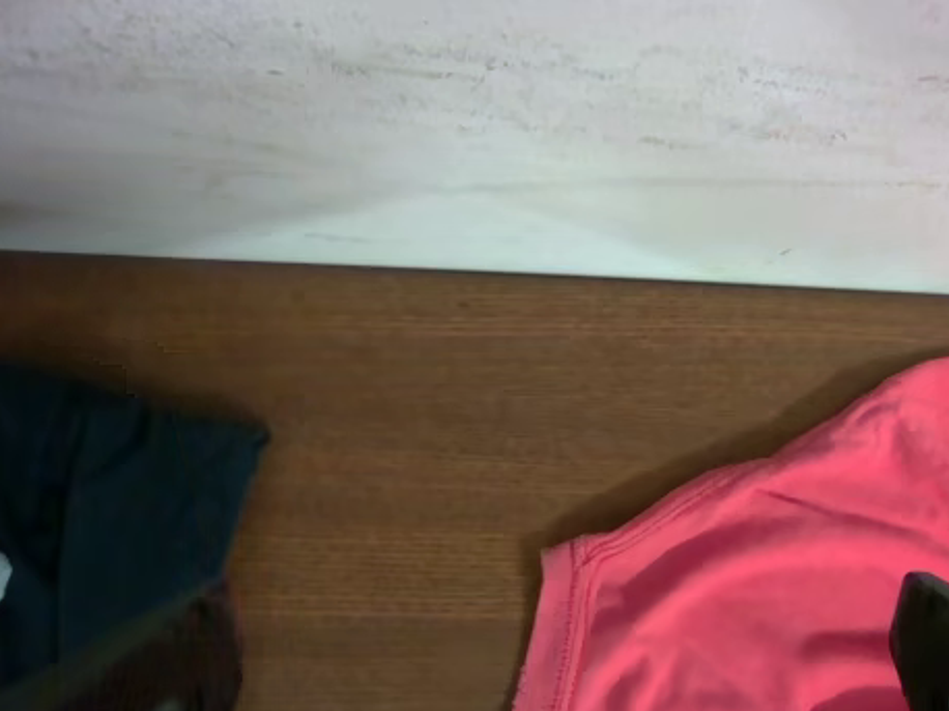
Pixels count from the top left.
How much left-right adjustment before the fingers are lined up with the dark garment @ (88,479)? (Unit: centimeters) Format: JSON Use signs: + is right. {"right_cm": -15.8}
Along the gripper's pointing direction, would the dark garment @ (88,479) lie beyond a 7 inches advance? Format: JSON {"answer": false}
